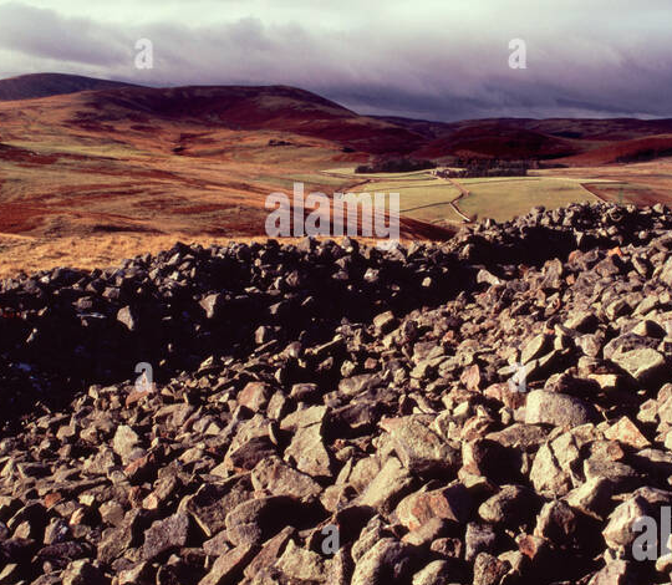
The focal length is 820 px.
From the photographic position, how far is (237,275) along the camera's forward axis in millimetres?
16253

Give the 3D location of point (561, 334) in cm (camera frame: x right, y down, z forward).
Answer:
(237, 44, 860)

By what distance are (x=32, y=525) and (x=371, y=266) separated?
9.67 m

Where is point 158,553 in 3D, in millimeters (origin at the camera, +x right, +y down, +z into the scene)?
(-1481, 2176, 6876)

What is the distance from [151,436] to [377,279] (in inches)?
272

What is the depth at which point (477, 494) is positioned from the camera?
617cm

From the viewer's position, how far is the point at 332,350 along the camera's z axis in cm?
1153

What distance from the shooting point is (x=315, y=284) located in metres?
15.7

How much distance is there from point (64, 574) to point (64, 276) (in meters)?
10.8

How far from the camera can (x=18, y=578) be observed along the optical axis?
698 cm

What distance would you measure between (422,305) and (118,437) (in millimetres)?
6894

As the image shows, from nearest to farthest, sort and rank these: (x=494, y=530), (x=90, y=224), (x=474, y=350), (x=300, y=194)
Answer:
1. (x=494, y=530)
2. (x=474, y=350)
3. (x=90, y=224)
4. (x=300, y=194)

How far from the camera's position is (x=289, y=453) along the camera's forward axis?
8048mm

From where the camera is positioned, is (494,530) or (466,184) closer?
(494,530)

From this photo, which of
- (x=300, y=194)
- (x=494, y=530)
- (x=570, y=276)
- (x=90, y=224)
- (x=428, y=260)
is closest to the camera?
(x=494, y=530)

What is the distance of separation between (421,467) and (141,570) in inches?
93.2

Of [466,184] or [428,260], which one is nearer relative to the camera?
[428,260]

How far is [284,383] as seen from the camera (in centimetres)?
1036

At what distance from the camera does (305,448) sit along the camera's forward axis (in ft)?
25.9

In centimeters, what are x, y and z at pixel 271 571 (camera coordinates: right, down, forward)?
(-48, 207, 612)

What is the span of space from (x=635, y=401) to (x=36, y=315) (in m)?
10.4

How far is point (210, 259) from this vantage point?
16.8 metres

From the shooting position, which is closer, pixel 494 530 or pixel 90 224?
pixel 494 530
